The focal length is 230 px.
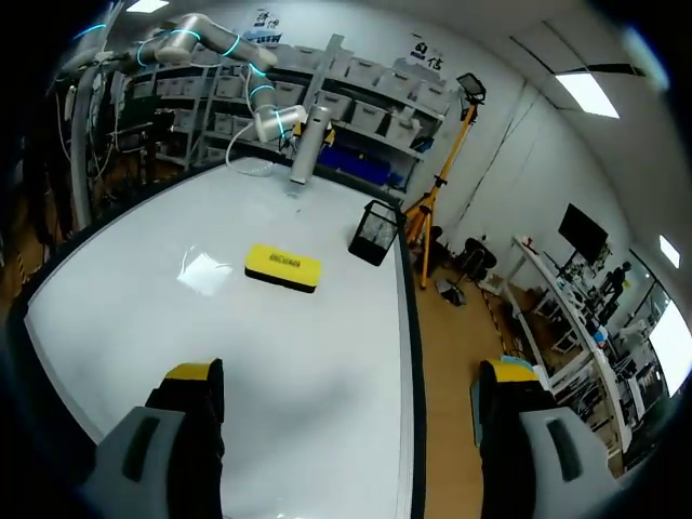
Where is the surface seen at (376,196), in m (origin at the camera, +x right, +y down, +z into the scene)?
(0.096, -0.259, 0.834)

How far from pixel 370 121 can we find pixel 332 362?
78.94 inches

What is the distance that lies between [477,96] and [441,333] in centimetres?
195.7

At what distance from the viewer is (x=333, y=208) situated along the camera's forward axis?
1.968 feet

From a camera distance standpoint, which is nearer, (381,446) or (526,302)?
(381,446)

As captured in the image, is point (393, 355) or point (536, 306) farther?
point (536, 306)

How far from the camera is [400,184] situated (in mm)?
2141

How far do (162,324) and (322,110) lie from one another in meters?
0.465

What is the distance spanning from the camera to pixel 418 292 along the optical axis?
6.195ft

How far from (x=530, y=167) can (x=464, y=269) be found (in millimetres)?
1854

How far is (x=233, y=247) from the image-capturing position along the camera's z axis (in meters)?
0.342

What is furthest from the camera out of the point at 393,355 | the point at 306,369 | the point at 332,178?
the point at 332,178

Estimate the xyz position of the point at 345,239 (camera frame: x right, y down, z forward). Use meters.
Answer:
(-0.013, -0.054, 0.490)

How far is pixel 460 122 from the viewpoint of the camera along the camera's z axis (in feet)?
6.353

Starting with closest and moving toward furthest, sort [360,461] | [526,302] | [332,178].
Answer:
[360,461], [332,178], [526,302]

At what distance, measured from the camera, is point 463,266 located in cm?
175.6

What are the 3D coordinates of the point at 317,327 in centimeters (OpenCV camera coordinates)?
(-4.4, 8.1, 28.5)

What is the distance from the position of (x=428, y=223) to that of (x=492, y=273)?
1598mm

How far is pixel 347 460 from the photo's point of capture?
161 millimetres

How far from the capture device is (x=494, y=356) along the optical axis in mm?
1516

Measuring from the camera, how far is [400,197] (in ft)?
6.902

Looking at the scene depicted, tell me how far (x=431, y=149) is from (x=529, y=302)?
268.2 cm

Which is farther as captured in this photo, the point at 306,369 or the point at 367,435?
the point at 306,369
